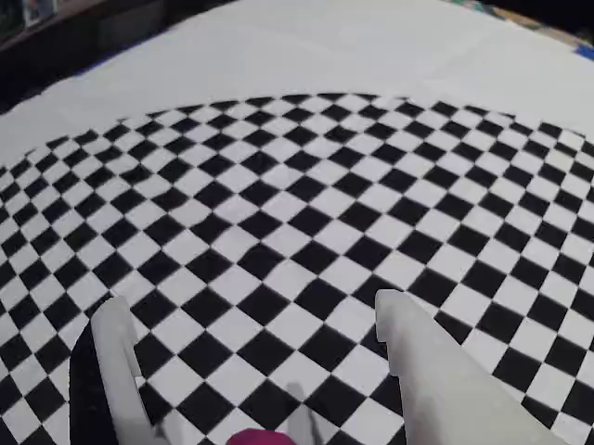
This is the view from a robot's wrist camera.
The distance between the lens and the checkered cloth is 27.6 centimetres.
